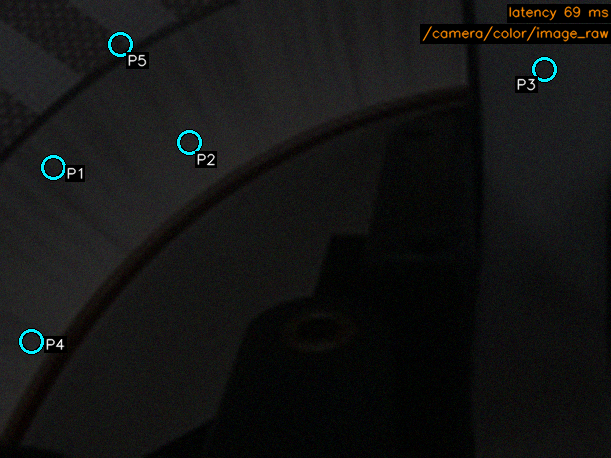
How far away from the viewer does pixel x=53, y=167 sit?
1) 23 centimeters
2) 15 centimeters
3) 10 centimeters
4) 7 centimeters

2

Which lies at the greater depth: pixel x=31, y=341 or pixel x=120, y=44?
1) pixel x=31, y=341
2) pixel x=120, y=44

2

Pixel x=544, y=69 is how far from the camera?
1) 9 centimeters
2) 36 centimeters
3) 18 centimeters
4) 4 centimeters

1

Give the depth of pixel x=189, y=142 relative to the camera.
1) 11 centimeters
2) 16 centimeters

2

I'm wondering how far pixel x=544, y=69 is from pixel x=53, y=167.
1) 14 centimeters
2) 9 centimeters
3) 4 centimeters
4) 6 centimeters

2

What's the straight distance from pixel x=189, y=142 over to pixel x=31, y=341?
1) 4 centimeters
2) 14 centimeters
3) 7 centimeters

1

